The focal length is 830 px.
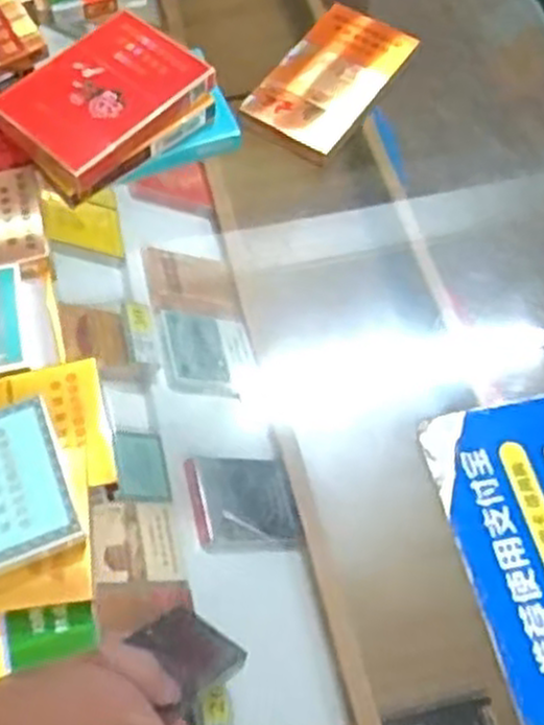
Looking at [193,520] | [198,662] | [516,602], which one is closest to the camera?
[516,602]

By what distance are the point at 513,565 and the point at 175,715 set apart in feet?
0.773

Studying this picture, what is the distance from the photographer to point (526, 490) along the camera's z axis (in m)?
0.358

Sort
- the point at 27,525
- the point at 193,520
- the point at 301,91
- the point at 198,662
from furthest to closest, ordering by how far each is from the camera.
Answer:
the point at 193,520
the point at 198,662
the point at 301,91
the point at 27,525

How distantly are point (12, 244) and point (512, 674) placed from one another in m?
0.269

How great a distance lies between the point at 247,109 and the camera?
42.9 cm

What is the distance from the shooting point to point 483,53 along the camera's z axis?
137.6 cm

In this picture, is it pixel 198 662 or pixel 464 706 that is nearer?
pixel 198 662

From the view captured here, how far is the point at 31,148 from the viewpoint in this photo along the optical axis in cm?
38.0

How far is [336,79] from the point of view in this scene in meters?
0.436

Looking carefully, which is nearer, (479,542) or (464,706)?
(479,542)

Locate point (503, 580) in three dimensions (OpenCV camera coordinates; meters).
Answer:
(0.088, 0.082, 0.343)

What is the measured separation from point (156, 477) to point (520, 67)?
3.496ft

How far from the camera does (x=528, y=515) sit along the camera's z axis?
354 mm

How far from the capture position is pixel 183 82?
0.393 meters

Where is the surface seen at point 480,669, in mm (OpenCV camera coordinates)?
(162, 237, 708)

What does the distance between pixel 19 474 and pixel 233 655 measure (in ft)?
0.965

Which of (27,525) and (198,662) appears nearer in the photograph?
(27,525)

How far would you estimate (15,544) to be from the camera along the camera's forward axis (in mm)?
289

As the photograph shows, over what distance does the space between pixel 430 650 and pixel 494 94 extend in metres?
1.023

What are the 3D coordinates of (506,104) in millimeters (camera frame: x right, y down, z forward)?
(407, -451, 1435)

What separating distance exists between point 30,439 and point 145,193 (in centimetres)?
51.6

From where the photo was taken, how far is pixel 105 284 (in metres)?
0.728
